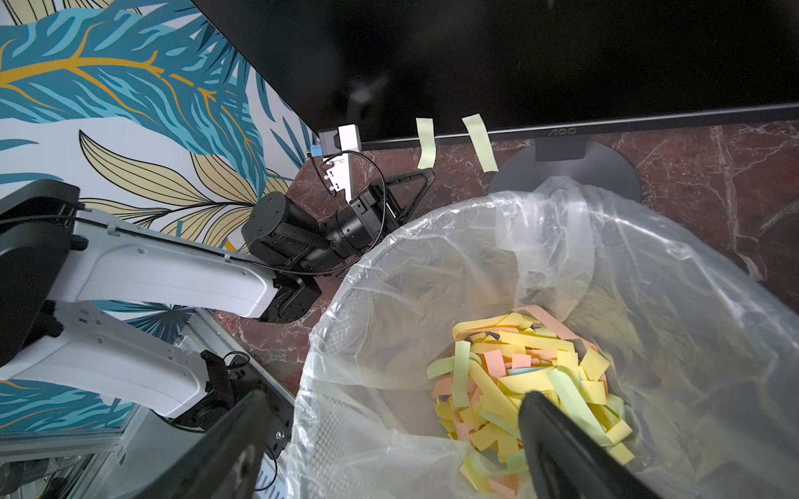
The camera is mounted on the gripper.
Q1. The pale green sticky note at (475, 127) — how far ahead of the fingertips along the approach axis? (Unit: centimeters)
A1. 25.4 centimeters

Q2. What's the depth to the yellow sticky note at (595, 364)? (Unit: centimeters)
A2. 27.1 centimeters

Q3. The pale green sticky note at (475, 127) sits on which side of the fingers, left or right?
A3. right

Q4. Up or down, going by the wrist camera, to point the end effector at the pale green sticky note at (475, 127)?
A4. up

